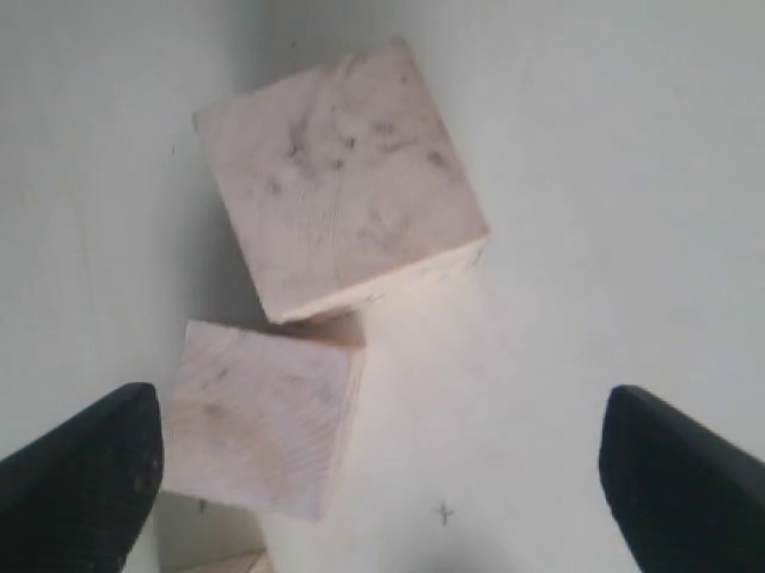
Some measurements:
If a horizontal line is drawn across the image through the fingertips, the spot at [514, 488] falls below it.
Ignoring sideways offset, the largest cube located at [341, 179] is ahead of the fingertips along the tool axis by 8.4 centimetres.
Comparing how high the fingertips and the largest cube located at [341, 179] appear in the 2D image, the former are lower.
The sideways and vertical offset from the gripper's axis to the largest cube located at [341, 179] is 1.3 centimetres left and 3.4 centimetres up.
